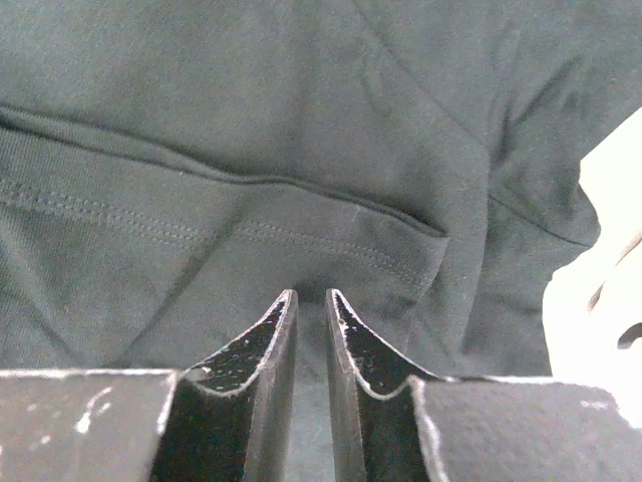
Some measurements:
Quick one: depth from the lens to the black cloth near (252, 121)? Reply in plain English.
Around 5.4in.
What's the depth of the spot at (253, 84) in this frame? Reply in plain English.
Looks like 5.2in.
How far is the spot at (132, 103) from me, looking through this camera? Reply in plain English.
I'd estimate 5.0in.
